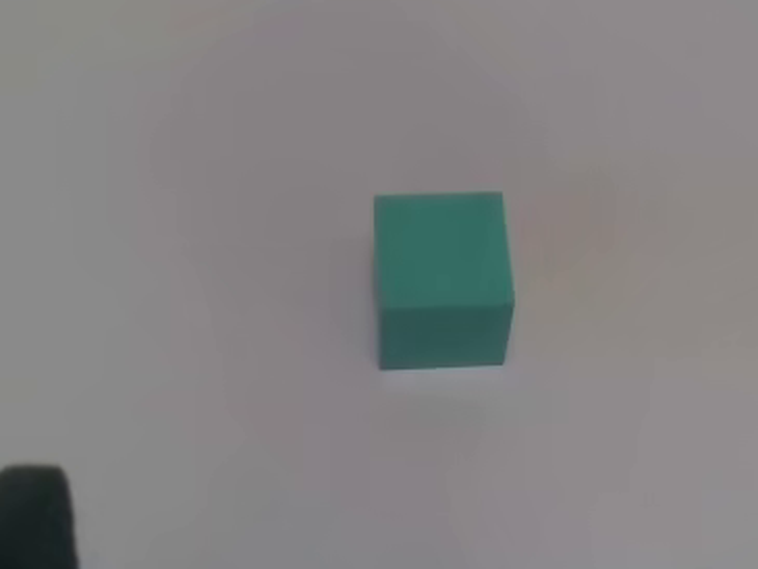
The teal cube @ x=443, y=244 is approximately 35 millimeters in width.
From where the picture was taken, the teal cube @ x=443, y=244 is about 337 millimeters away.
